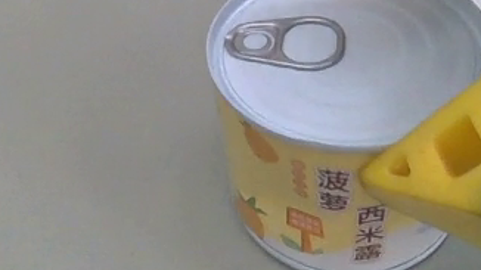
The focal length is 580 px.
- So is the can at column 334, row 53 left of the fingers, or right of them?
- Right
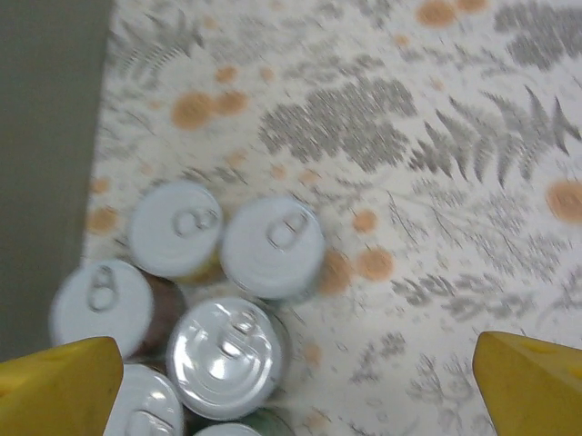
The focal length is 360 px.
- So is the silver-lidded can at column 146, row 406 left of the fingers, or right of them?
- Left
